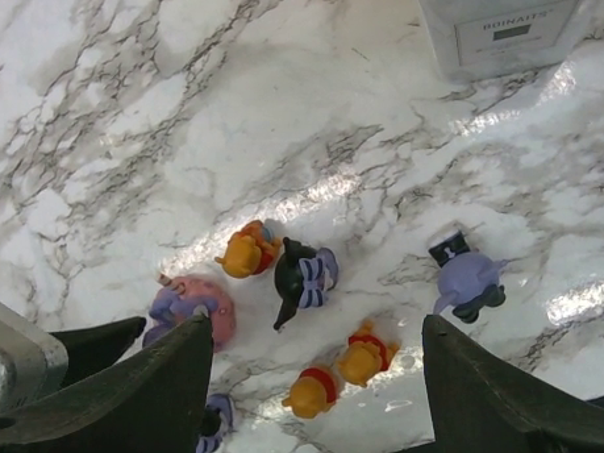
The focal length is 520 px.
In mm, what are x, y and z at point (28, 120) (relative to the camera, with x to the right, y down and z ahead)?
(-215, -83, 425)

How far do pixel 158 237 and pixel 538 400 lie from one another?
346mm

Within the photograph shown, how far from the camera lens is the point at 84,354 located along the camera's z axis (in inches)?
10.08

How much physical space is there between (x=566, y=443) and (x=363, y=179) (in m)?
0.291

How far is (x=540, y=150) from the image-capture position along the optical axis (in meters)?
0.304

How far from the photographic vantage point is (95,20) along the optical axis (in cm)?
39.9

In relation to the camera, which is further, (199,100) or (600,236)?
(199,100)

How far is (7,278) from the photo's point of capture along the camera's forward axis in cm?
44.4

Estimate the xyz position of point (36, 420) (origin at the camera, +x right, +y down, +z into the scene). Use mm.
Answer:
(-40, 29, 79)

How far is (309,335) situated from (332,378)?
0.034 m

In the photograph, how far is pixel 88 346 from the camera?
25.9 cm

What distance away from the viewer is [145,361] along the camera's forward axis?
0.109 metres

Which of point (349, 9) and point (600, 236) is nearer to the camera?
point (600, 236)

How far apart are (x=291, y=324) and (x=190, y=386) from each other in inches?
9.48

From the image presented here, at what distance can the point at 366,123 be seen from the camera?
0.338m

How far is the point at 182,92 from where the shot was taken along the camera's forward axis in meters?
0.379

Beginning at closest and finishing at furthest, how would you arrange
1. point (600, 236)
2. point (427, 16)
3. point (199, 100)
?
point (427, 16), point (600, 236), point (199, 100)

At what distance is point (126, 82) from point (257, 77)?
103 mm

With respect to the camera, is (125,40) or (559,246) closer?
(559,246)

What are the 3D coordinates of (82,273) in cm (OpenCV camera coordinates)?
(-17.4, 3.8, 41.9)

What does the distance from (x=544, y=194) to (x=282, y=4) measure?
20.8 centimetres

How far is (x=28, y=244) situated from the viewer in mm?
434

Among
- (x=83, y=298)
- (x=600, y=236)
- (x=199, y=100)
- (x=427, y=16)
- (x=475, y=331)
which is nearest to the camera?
(x=427, y=16)
